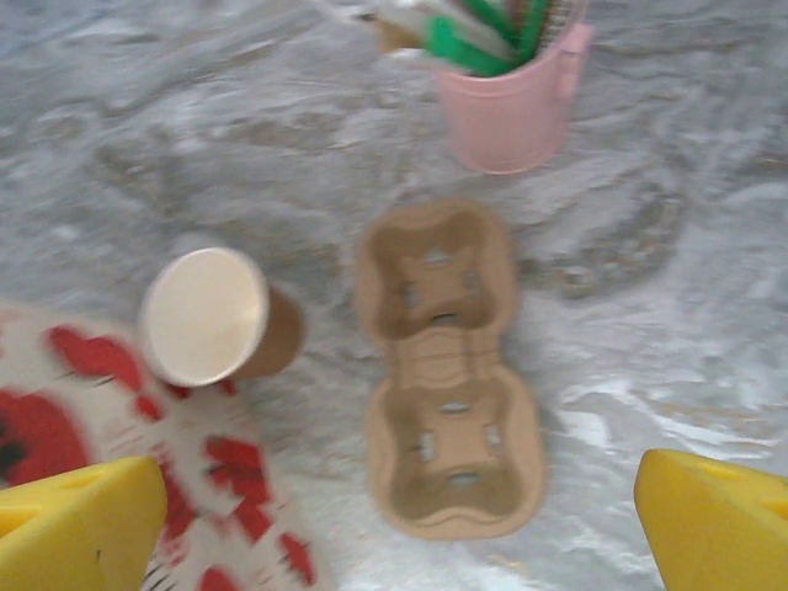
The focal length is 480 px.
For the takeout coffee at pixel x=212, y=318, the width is 109 mm.
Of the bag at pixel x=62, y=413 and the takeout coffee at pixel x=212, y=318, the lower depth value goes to the bag.
